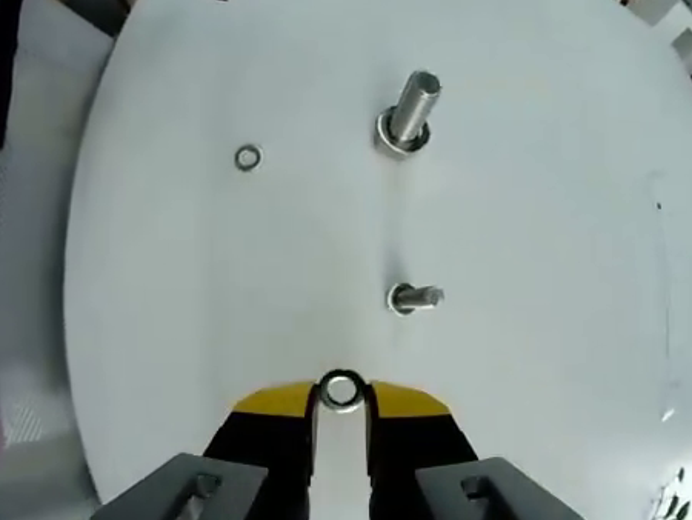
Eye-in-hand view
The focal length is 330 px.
**Question:** What depth does the camera see the surface at (585, 186) at?
1: 9.0in 2: 5.5in
**Answer:** 1: 9.0in

**Question:** Which lies at a shorter distance from the camera: the surface at (488, 110) or the surface at (208, 262)?
1: the surface at (208, 262) 2: the surface at (488, 110)
**Answer:** 1: the surface at (208, 262)

**Question:** Give me the range from the camera to the surface at (300, 122).
1: 16.3in 2: 4.0in 3: 2.0in 4: 8.1in
**Answer:** 4: 8.1in

